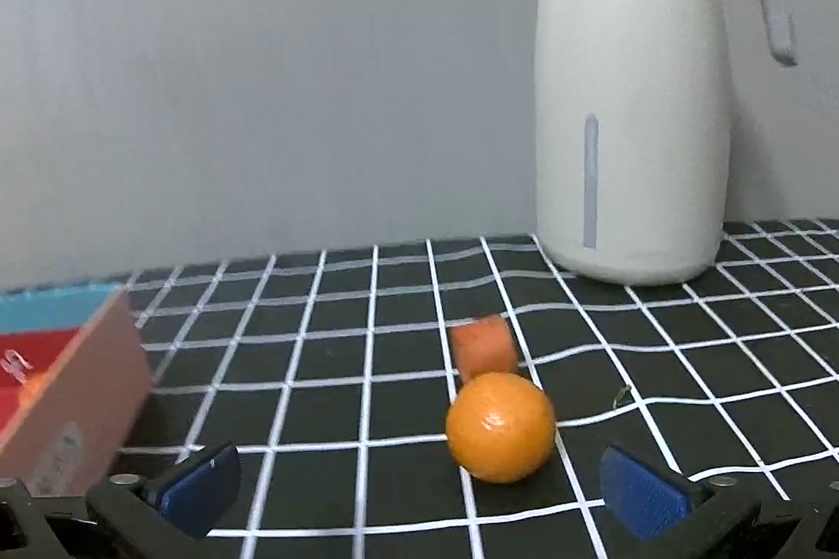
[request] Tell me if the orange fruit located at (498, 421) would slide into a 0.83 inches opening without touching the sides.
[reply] No.
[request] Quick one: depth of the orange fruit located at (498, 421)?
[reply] 17.8 centimetres.
